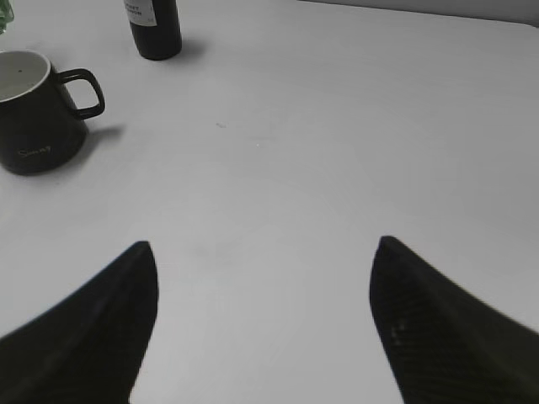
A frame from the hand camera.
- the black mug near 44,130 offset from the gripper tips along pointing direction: 10.6 inches.
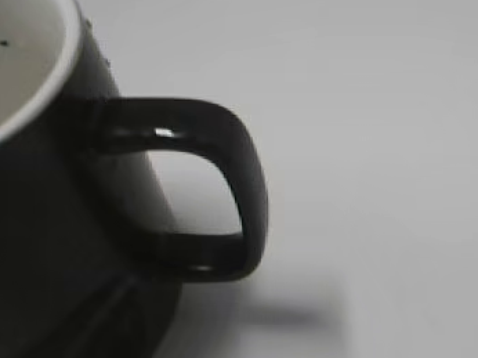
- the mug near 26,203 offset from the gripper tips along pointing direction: 0.6 inches.
